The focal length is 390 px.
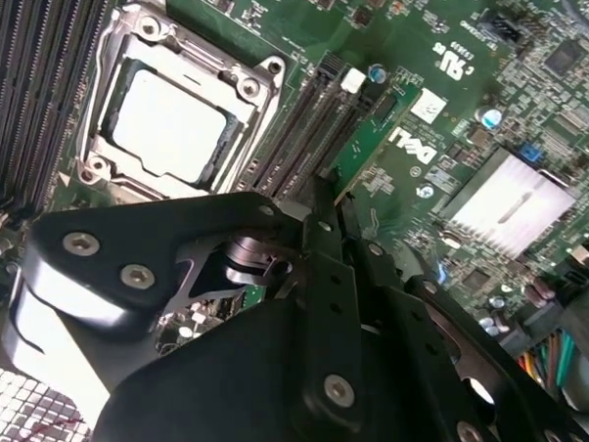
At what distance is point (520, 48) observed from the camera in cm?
16.0

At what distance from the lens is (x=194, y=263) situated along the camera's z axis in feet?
0.326

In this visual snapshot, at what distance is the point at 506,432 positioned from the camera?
3.37 inches

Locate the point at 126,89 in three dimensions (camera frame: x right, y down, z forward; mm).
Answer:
(-74, -58, 169)

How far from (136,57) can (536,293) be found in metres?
0.236

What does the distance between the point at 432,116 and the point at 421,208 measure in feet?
0.156

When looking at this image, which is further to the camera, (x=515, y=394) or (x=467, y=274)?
(x=467, y=274)

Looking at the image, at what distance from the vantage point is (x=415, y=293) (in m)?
0.119

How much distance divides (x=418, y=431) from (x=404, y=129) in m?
0.140

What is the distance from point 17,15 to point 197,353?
6.73 inches

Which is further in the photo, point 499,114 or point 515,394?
point 499,114

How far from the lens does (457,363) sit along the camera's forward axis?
10.6 centimetres

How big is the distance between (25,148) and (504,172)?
0.229 meters

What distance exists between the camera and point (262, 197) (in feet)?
0.407

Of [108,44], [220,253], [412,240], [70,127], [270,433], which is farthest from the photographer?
[412,240]

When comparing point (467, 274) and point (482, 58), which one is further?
point (467, 274)

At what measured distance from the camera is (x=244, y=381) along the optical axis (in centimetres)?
6.7

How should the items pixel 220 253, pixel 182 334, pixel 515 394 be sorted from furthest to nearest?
pixel 182 334
pixel 220 253
pixel 515 394

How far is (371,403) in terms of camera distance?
7.3 cm

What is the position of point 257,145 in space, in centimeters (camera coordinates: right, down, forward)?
(-1.7, -3.6, 18.3)

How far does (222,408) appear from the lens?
6.2cm

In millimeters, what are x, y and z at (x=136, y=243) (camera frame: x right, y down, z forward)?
(-33, 5, 82)

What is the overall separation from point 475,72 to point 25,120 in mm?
206
